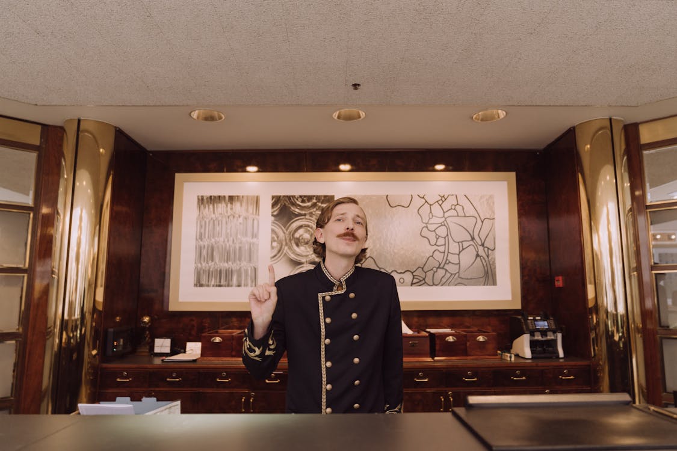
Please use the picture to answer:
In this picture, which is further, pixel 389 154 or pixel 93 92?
pixel 389 154

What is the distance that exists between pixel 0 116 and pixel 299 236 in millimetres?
2644

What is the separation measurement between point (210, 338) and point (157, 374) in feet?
1.57

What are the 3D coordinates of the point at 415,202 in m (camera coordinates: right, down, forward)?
(0.75, -0.22, 4.08)

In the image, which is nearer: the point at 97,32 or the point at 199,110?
the point at 97,32

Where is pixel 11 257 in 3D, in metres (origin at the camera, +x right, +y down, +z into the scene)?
(-2.60, 0.25, 3.33)

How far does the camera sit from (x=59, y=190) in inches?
134

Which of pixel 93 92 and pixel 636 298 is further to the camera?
pixel 636 298

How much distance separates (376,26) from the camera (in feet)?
6.06

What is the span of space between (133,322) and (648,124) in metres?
4.85

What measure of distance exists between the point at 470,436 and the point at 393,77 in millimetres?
1874

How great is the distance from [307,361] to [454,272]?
2578 millimetres

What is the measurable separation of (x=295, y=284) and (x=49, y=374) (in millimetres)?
2535

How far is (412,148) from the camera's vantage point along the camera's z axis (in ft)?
13.7

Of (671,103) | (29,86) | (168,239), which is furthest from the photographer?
(168,239)

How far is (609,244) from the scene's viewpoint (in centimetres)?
329

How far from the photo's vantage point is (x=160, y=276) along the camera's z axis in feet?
13.3

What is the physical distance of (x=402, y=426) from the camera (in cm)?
89

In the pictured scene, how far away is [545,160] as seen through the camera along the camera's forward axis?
417 cm

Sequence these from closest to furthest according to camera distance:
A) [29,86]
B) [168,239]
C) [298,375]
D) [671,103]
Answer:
[298,375]
[29,86]
[671,103]
[168,239]

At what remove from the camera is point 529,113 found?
342 cm

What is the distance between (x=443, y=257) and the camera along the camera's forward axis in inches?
158

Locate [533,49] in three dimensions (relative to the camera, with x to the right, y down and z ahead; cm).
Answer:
(92, -83, 198)
